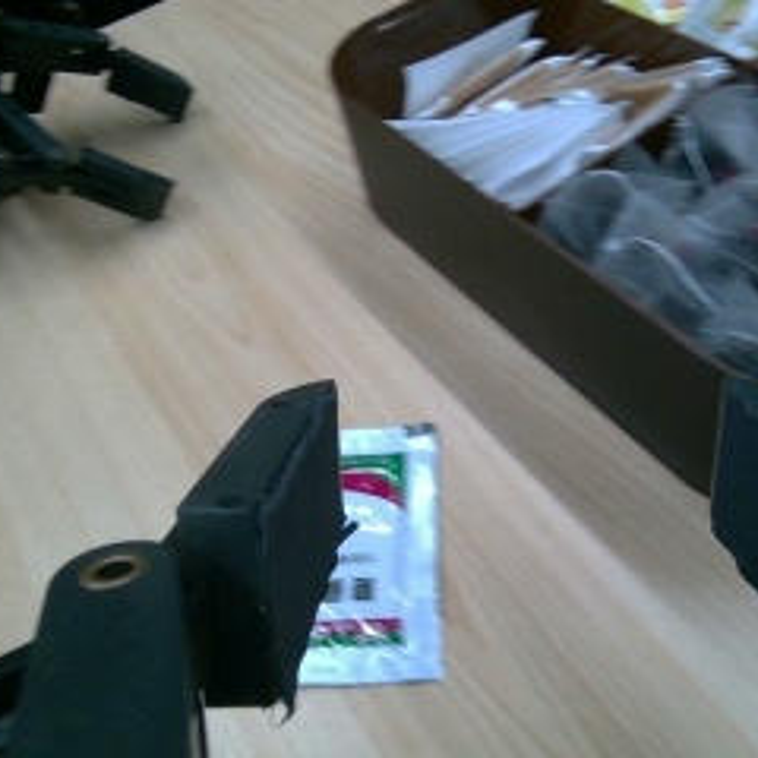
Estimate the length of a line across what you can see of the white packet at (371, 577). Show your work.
Real size ≈ 8.2 cm
Opposite edges: (371, 431), (371, 683)
Size in the image = 683 − 431 = 252 px
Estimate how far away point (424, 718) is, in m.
0.184
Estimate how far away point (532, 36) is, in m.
0.324
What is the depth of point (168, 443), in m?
0.247
